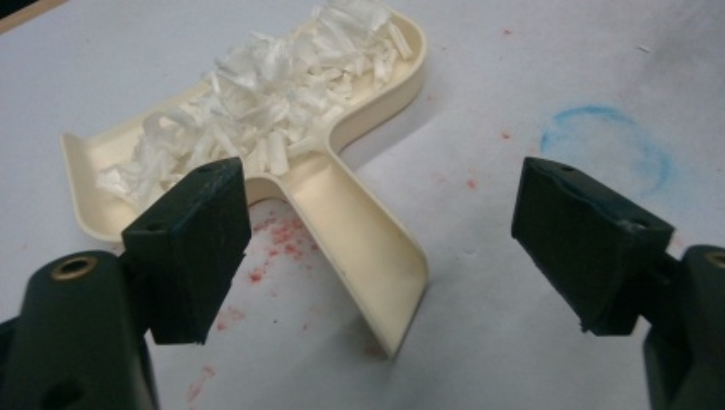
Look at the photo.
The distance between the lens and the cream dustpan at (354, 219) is 152 mm.
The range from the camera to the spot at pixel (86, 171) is 193 mm.
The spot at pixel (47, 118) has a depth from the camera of 227 mm.
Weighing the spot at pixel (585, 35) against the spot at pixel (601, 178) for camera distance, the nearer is the spot at pixel (601, 178).
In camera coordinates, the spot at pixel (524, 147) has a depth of 156 mm.
